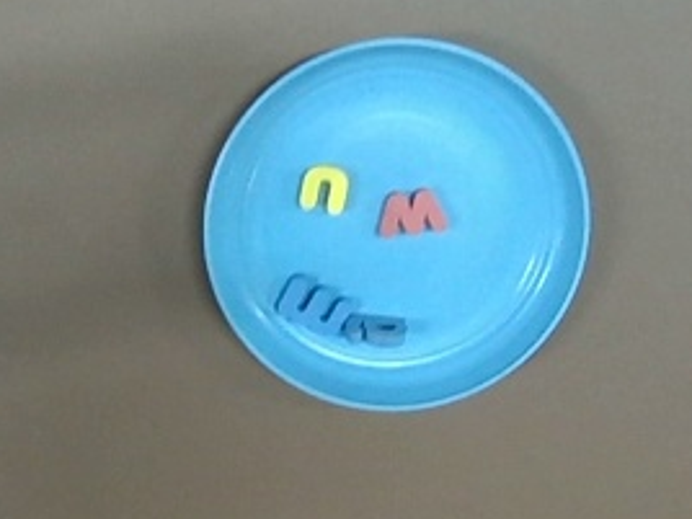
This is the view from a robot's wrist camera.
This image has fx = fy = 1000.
> Measured side to side, is the blue plate at column 398, row 205 larger than 100 mm?
yes
> What's the range from the camera to the blue plate at column 398, row 205? Give it in millimeters.
526 mm
